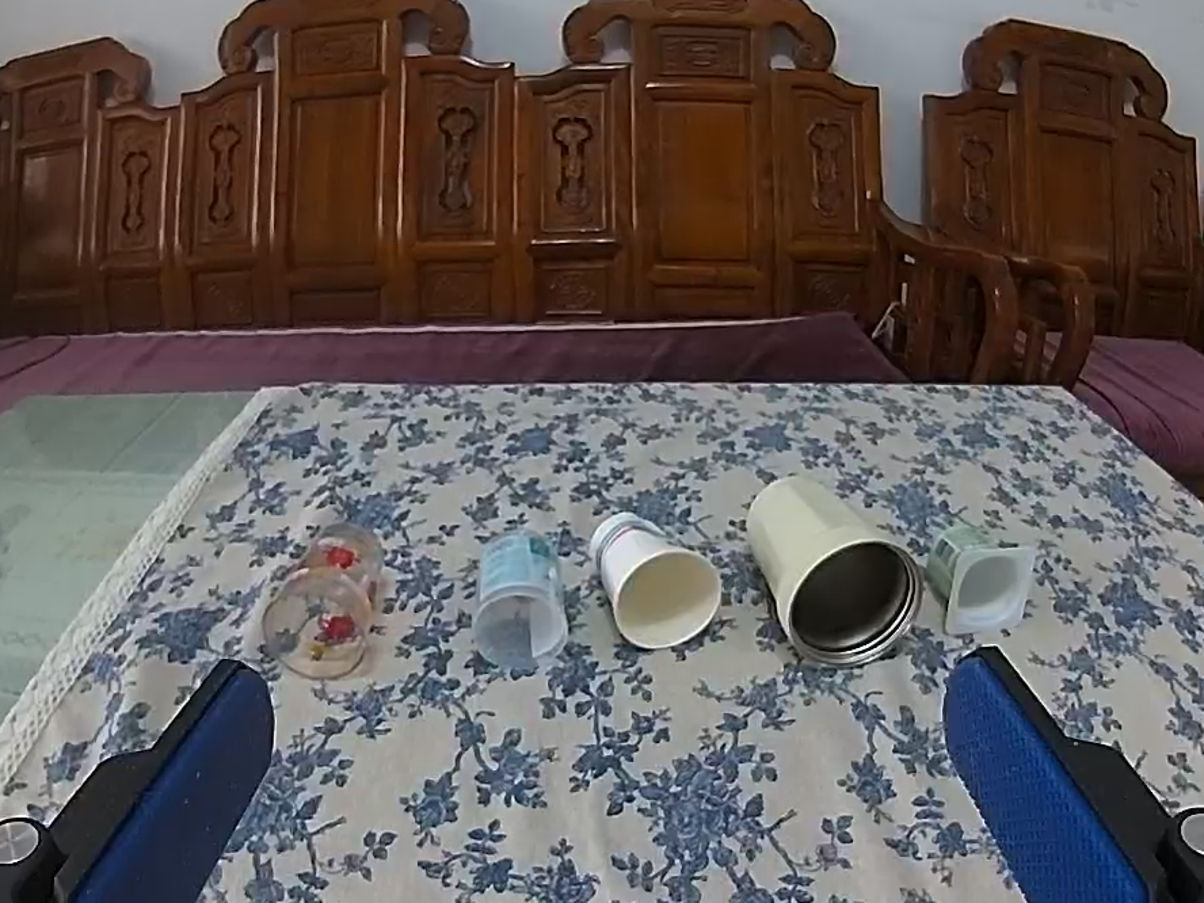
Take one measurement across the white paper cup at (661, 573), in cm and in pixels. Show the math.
Real size ≈ 6.6 cm
Edges: (607, 593), (706, 558)
Apparent size = √((706 - 607)² + (593 - 558)²) = 105 px
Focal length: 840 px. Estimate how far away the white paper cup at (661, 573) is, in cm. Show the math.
Depth = focal length × real size / apparent size = 840 × 6.6 / 105 = 52.8 cm
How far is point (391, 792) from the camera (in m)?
0.402
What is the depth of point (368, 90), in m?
1.472
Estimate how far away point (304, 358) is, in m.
1.365
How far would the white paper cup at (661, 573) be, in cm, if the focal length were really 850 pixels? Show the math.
Depth = focal length × real size / apparent size = 850 × 6.6 / 105 = 53.4 cm
